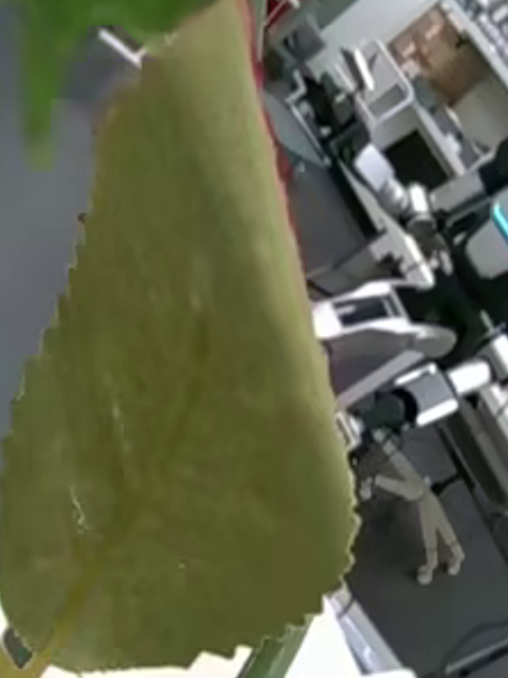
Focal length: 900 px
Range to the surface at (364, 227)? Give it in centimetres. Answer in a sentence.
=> Measured from the camera, the surface at (364, 227) is 620.9 centimetres away.
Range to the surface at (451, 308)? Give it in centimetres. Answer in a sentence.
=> Measured from the camera, the surface at (451, 308) is 217.0 centimetres away.
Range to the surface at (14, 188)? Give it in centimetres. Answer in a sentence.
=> Measured from the camera, the surface at (14, 188) is 272.1 centimetres away.
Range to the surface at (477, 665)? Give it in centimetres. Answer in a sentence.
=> Measured from the camera, the surface at (477, 665) is 311.0 centimetres away.
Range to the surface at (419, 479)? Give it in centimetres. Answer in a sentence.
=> Measured from the camera, the surface at (419, 479) is 371.3 centimetres away.
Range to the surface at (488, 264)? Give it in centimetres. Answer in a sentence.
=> Measured from the camera, the surface at (488, 264) is 208.2 centimetres away.
